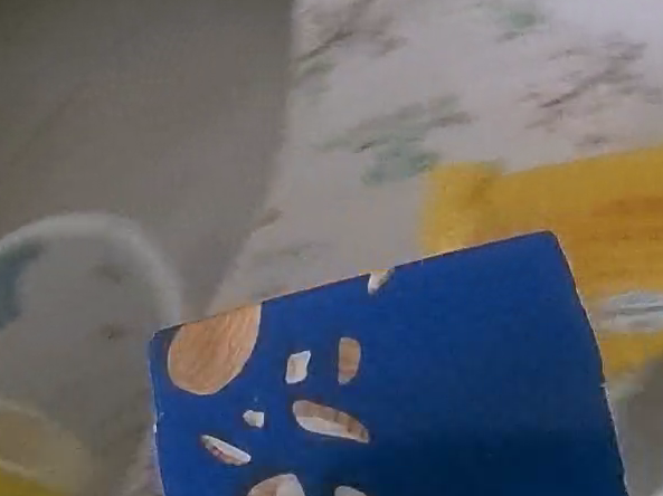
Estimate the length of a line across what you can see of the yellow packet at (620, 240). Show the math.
Real size ≈ 6.0 cm
Edges: (612, 154), (633, 373)
Size in pixels = √((633 - 612)² + (373 - 154)²) = 220 px
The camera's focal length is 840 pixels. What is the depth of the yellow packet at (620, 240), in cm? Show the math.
Depth = focal length × real size / size in pixels = 840 × 6.0 / 220 = 22.9 cm
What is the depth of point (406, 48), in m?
0.333
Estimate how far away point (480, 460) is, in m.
0.091
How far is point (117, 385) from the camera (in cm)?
37.5
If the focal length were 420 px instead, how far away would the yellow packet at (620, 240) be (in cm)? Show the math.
Depth = focal length × real size / size in pixels = 420 × 6.0 / 220 = 11.5 cm
